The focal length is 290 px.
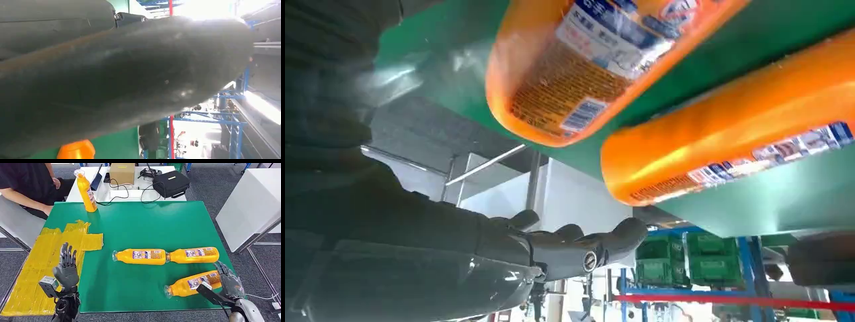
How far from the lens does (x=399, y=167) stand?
6.458 feet

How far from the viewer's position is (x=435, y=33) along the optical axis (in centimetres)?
20.4

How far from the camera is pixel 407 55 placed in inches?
8.87

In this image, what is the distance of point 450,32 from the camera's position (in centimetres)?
20.2

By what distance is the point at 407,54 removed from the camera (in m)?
0.225

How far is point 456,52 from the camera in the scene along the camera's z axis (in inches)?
8.55

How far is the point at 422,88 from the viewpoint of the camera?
260mm
